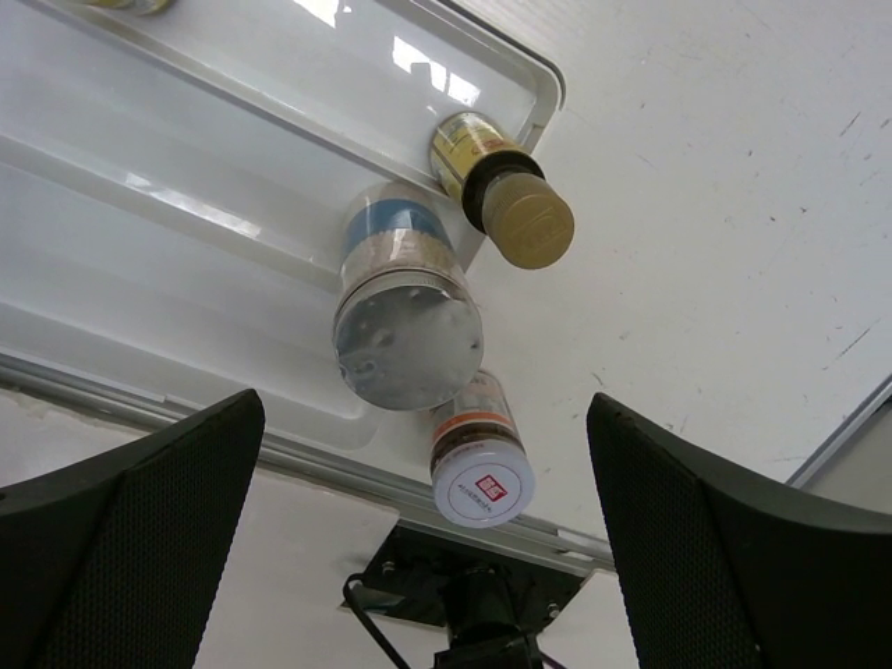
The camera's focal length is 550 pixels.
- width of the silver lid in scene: 5.5 cm.
